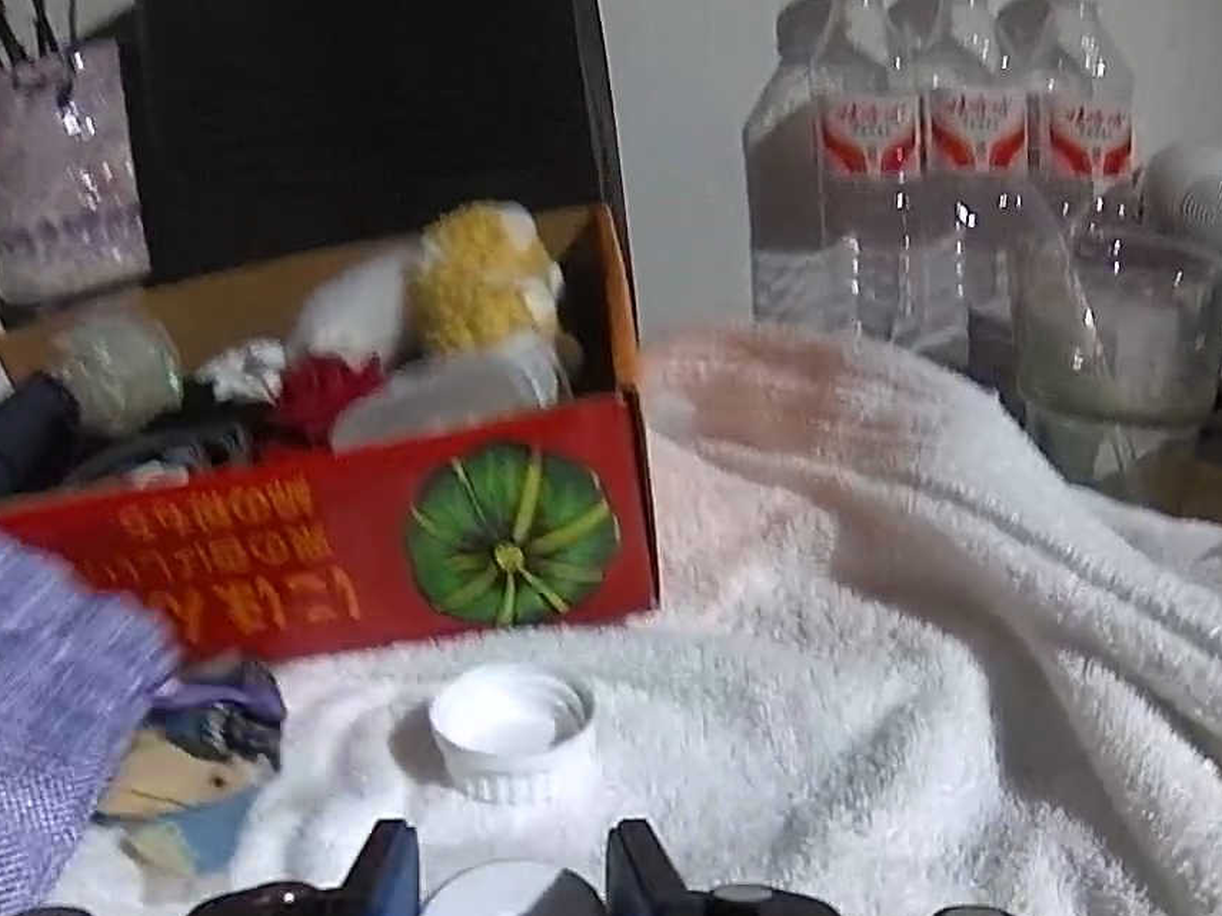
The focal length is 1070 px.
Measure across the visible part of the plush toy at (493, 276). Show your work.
Physical size ≈ 5.9 cm
Endpoints: (409, 283), (560, 271)
Apparent size = sqrt((560 - 409)^2 + (283 - 271)^2) = 151 px
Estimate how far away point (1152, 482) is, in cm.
31.4
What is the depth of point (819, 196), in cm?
57.0
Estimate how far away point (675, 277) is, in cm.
61.7
